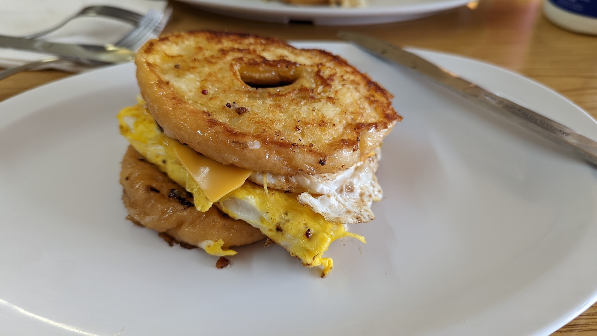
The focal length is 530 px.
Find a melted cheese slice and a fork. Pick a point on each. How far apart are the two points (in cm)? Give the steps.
Melted cheese slice: pixel (209, 171), depth ≈ 20.1 cm
Fork: pixel (94, 13), depth ≈ 34.7 cm
Gap across the image ≈ 14.3 cm
Depth gap = 34.7 - 20.1 = 14.6 cm
Distance = sqrt(gap across the image^2 + depth gap^2) = sqrt(14.3^2 + 14.6^2) = 20.4 cm
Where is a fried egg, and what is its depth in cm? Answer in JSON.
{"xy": [241, 199], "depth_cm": 20.5}
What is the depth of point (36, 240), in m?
0.205
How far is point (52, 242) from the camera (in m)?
0.206
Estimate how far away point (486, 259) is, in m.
0.208
